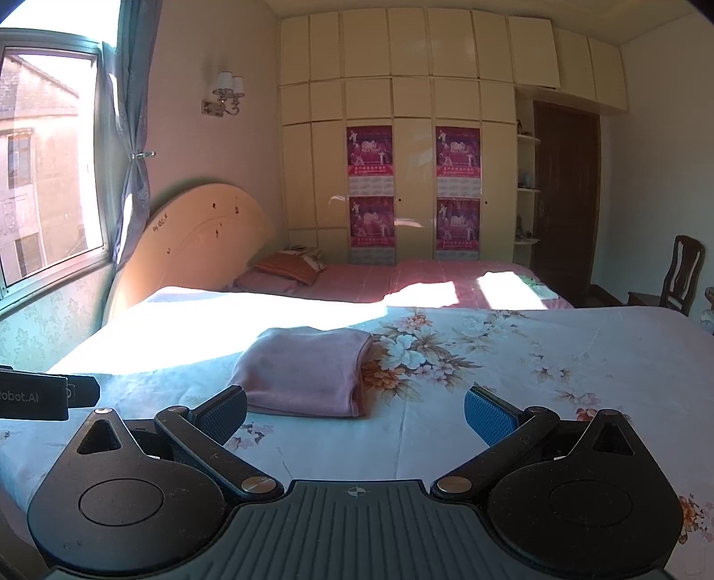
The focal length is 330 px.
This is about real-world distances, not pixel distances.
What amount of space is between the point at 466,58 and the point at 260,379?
2980 millimetres

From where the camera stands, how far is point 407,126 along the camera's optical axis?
8.156 ft

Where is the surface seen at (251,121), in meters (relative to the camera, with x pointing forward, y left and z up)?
(2.082, 0.782, 1.373)

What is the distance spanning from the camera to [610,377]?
52.4cm

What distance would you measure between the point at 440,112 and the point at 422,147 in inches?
14.39

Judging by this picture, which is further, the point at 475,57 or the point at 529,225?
the point at 529,225

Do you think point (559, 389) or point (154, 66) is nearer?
point (559, 389)

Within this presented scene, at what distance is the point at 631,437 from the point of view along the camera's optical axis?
0.061 meters

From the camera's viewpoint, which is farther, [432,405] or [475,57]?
[475,57]

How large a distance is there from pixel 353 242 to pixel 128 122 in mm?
2166

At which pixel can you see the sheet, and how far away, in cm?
(512, 370), 59.3 cm

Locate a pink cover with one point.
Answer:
[424, 278]

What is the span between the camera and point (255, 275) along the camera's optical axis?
2.070 m

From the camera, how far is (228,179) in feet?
6.303

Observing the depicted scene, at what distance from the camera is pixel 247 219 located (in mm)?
2127

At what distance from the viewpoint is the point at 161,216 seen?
1.279 meters

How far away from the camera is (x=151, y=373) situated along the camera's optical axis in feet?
1.999

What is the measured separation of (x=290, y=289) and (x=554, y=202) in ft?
9.224

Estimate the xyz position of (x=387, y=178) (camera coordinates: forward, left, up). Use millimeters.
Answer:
(2689, -248, 1104)
